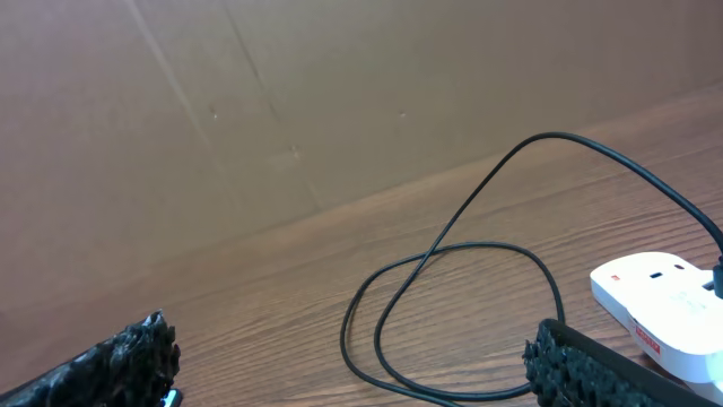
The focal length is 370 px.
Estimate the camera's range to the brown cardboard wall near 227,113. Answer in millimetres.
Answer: About 610 millimetres from the camera.
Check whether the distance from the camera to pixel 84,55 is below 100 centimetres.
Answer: Yes.
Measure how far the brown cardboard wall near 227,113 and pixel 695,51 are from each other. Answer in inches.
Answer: About 28.1 inches apart.
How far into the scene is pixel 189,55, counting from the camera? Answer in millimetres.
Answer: That's 575 millimetres.
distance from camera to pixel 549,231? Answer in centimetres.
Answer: That's 39.2 centimetres.
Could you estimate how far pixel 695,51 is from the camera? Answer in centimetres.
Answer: 52.7 centimetres from the camera.
